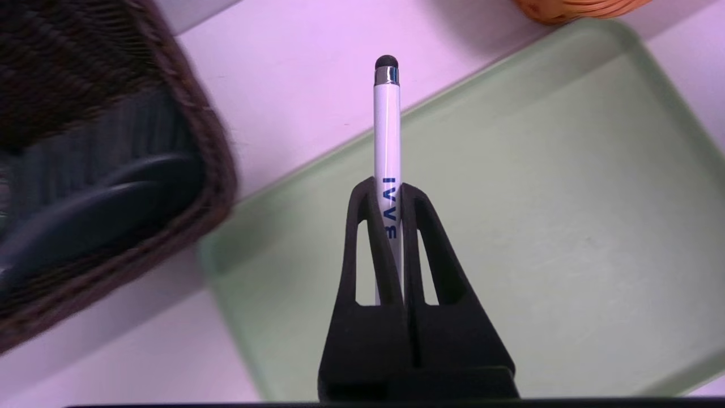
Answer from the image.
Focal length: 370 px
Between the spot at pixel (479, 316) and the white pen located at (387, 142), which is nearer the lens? The spot at pixel (479, 316) is the nearer one.
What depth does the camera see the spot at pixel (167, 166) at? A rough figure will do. Around 0.23 m.
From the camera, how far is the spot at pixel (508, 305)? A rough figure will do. About 0.27 m from the camera.
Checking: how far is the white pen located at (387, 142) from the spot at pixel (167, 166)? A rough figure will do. Looks like 0.18 m.
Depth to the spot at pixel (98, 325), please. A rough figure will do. 0.30 m or so.
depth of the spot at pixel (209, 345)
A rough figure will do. I'd say 0.29 m.
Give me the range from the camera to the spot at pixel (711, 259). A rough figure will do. Estimated at 0.26 m.
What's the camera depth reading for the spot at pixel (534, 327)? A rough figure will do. About 0.27 m from the camera.
